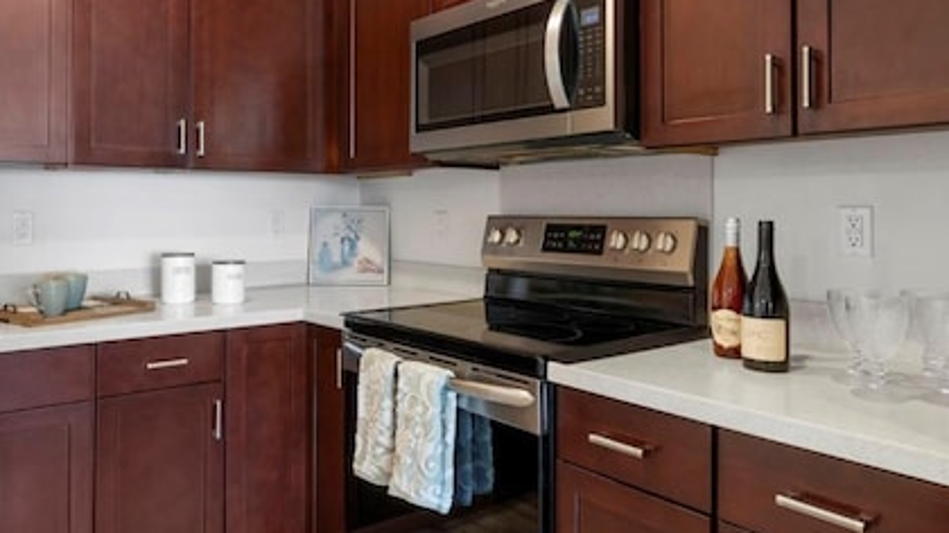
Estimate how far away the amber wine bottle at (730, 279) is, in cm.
155.3
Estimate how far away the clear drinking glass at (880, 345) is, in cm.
129.1
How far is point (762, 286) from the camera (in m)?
1.426
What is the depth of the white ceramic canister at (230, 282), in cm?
242.6
